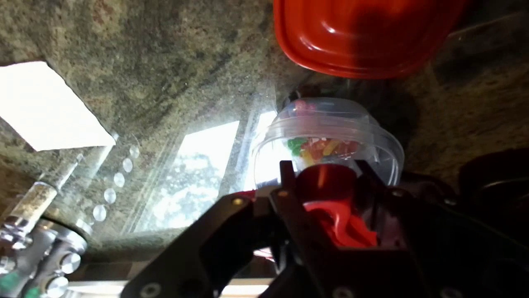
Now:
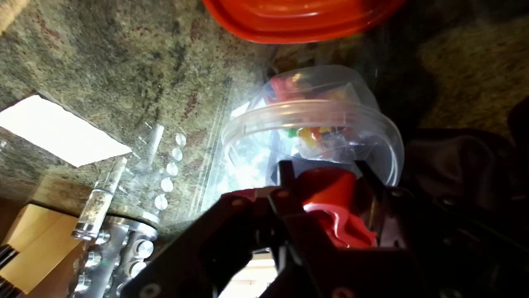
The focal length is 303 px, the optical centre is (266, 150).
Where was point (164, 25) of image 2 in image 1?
[223, 31]
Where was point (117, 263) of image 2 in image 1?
[32, 276]
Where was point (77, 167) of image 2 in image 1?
[35, 151]
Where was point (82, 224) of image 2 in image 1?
[14, 218]
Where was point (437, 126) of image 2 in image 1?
[407, 170]
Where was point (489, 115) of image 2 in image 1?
[447, 168]
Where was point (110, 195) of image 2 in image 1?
[54, 191]
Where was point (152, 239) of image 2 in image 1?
[80, 253]
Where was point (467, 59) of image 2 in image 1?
[445, 119]
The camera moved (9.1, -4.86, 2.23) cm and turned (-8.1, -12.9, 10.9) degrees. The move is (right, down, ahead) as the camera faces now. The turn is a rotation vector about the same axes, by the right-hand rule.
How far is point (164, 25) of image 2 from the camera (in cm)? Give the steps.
Match in image 1: (223, 31)
Lens distortion: small
Corrected for the turn = (223, 31) rotated by (8.1, 12.9, -10.9) degrees = (264, -15)
Parallax in x = 264 − 164 = 100 px
Pixels from centre = 264 − 266 = -2 px
Depth = (focal length × move right − pixels from centre × move ahead) / parallax = (303 × 9.1 − (-2) × 2.23) / 100 = (2757.3 − (-4.46)) / 100 = 2761.76 / 100 = 27.6 cm
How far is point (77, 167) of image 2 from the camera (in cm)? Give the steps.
Match in image 1: (35, 151)
Lens distortion: small
Corrected for the turn = (35, 151) rotated by (8.1, 12.9, -10.9) degrees = (128, 143)
Parallax in x = 128 − 77 = 51 px
Pixels from centre = 128 − 266 = -138 px
Depth = (focal length × move right − pixels from centre × move ahead) / parallax = (303 × 9.1 − (-138) × 2.23) / 51 = (2757.3 − (-307.74)) / 51 = 3065.04 / 51 = 60.1 cm
